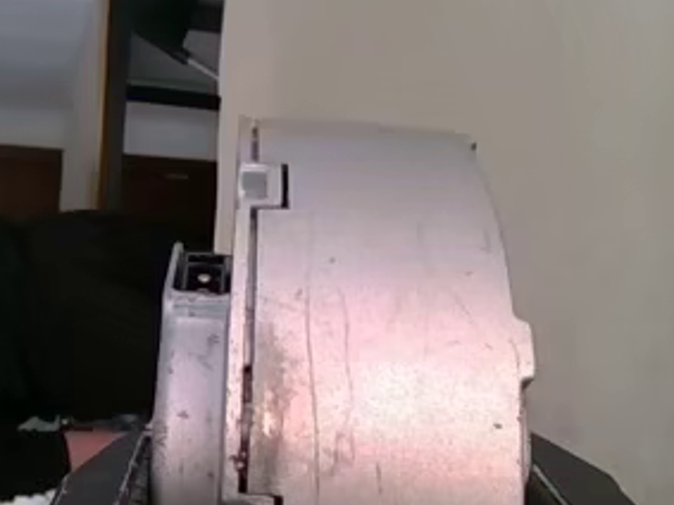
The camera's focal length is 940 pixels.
What's the depth of the point at (317,258) in this frame? (in cm) Number only.
Answer: 8.8
What's the depth of the point at (375,251) in this frame? (in cm) Number only.
Answer: 8.9
What's the depth of the point at (310,425) in this frame? (in cm) Number only.
Answer: 7.9
What's the depth of the point at (479,460) in this frame? (in cm) Number only.
Answer: 8.0
What's the depth of the point at (420,175) in this frame? (in cm) Number only.
Answer: 9.8
What's the depth of the point at (210,306) in this frame? (in cm) Number only.
Answer: 9.5
how far is it the point at (317,258) to the point at (210,306)
(in cm) Number only.
Answer: 1.4
